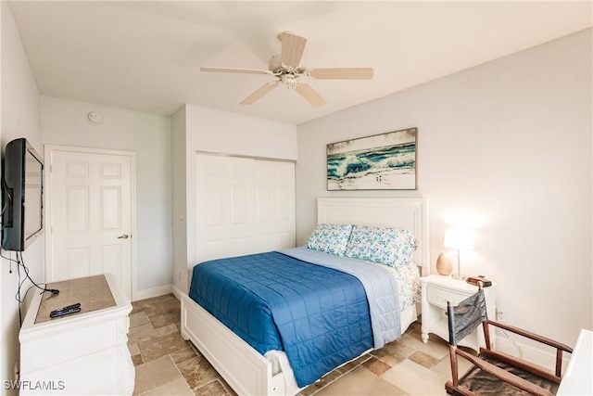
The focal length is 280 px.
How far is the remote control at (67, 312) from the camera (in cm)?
161.4
